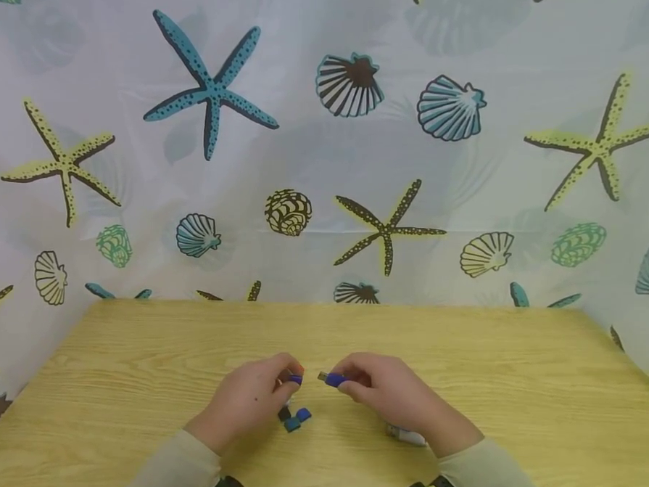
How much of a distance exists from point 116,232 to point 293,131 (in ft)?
1.300

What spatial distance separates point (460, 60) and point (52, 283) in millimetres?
754

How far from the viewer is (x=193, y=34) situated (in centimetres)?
46.9

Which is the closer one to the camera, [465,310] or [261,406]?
[261,406]

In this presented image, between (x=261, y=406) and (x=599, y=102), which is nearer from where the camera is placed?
(x=261, y=406)

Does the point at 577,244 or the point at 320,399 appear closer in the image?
the point at 320,399

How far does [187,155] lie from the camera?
0.564m

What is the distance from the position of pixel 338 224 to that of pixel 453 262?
235 millimetres

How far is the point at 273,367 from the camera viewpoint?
17.44 inches

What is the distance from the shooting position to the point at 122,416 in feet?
1.656

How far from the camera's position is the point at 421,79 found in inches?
20.48

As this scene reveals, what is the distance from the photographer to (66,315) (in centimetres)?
63.5

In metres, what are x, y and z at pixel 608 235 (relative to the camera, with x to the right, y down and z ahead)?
(0.481, -0.015, 0.681)

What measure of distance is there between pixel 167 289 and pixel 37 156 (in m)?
0.351

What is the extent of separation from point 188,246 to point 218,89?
30.5cm

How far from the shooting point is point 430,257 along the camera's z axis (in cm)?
69.5

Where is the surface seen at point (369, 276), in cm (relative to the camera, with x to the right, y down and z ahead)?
(8.6, 7.1, 72.0)

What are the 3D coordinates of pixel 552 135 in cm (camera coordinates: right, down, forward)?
(33.2, -17.5, 57.7)

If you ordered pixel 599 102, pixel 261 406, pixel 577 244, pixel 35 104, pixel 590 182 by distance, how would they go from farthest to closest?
pixel 577 244 → pixel 590 182 → pixel 599 102 → pixel 35 104 → pixel 261 406

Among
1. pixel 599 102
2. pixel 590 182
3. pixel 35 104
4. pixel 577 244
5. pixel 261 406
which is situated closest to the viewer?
pixel 261 406

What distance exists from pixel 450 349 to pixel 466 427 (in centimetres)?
25.1

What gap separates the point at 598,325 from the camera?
2.430 feet

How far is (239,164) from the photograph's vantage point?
0.577m
